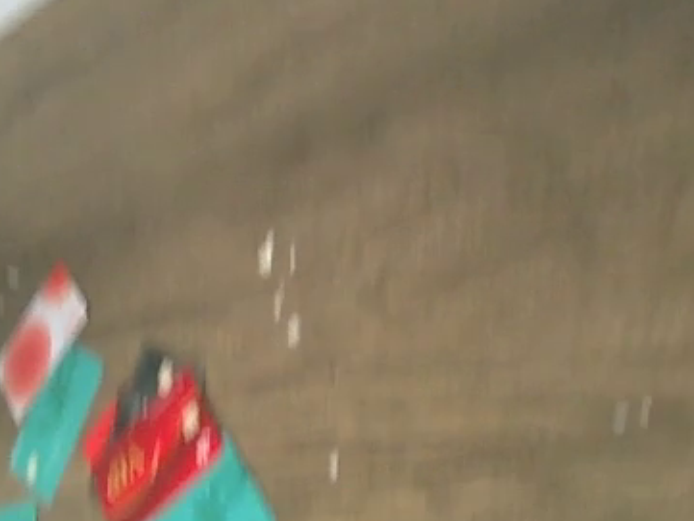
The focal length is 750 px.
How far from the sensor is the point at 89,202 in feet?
1.56

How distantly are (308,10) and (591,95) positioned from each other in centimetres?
17.3

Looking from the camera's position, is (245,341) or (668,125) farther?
(245,341)

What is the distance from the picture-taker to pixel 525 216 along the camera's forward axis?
0.949 ft

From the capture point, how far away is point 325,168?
0.36m

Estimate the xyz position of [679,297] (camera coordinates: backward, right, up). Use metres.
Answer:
(-0.245, 0.110, -0.012)

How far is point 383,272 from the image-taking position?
322mm

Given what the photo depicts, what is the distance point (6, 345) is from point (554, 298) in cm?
37.1

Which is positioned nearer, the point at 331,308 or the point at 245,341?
the point at 331,308

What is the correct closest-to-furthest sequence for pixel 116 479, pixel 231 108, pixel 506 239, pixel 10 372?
pixel 506 239 < pixel 116 479 < pixel 231 108 < pixel 10 372

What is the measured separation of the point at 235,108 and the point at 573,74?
19.1 cm

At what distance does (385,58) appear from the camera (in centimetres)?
35.7

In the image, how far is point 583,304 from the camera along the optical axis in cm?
26.5

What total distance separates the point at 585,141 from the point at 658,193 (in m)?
0.04

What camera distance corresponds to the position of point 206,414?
1.173 ft

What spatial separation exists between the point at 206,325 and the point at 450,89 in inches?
6.47

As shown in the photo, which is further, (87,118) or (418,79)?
(87,118)

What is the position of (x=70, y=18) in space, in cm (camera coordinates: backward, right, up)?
(-56.1, -20.2, 17.6)

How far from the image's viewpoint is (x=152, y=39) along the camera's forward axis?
0.48m

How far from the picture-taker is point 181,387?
37.4 centimetres

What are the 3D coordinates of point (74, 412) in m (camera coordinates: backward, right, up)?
(-0.424, -0.156, -0.087)

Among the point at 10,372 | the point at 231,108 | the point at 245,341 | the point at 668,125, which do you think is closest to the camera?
the point at 668,125

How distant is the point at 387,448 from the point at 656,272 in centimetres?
12.1
